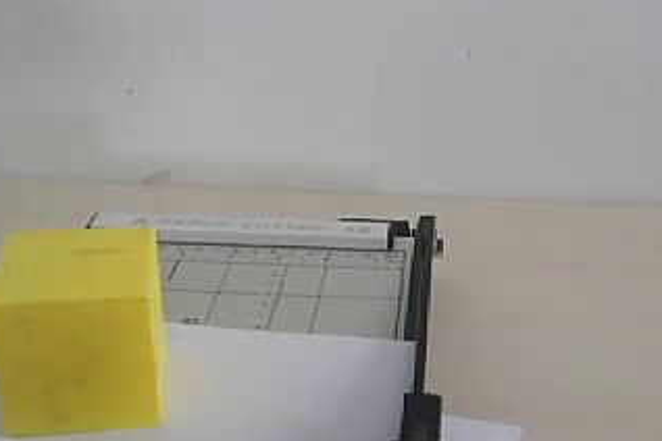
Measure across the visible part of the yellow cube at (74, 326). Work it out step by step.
Physical size ≈ 8.2 cm
Endpoints: (72, 228), (77, 430)
Size in the image = √((77 − 72)² + (430 − 228)²) = 202 px
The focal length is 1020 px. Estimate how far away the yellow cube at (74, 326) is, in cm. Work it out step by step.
Depth = focal length × physical size ÷ size in the image = 1020 × 8.2 ÷ 202 = 41.4 cm
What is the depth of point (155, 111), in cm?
68.6
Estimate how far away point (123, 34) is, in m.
0.662
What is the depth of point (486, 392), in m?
0.493
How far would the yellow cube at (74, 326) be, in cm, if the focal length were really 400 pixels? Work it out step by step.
Depth = focal length × physical size ÷ size in the image = 400 × 8.2 ÷ 202 = 16.2 cm
